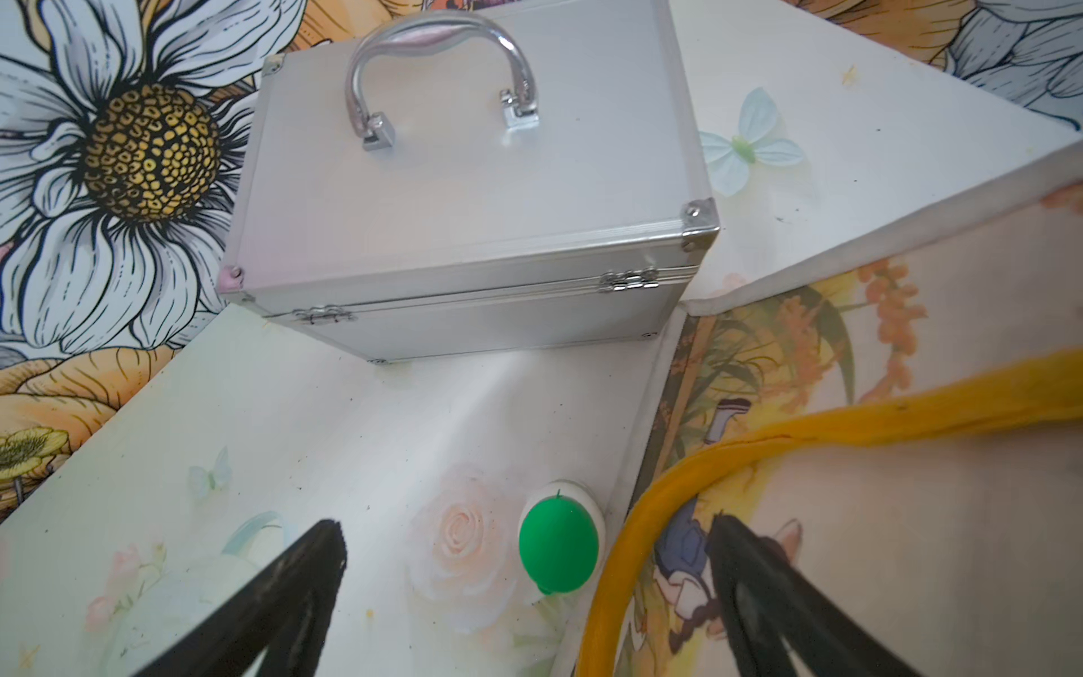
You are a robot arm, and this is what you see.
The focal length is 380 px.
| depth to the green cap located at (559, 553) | 7.5 inches |
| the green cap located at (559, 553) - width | 1.6 inches |
